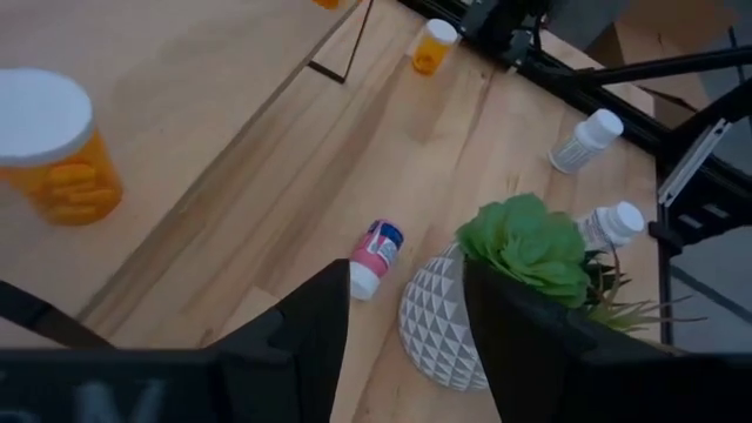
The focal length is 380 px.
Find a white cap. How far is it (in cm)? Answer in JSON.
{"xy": [45, 103], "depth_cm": 15.0}
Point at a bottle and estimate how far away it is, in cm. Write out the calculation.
Location: (596, 131)
Edge pixels: (575, 128), (596, 154)
Apparent span = sqrt((596 - 575)^2 + (154 - 128)^2) = 33 px
Actual span: about 4.7 cm
Depth = focal length * actual span / apparent span = 380 * 4.7 / 33 = 54.1 cm
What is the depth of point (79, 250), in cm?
18.8
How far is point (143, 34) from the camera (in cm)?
26.2
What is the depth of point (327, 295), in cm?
8.1
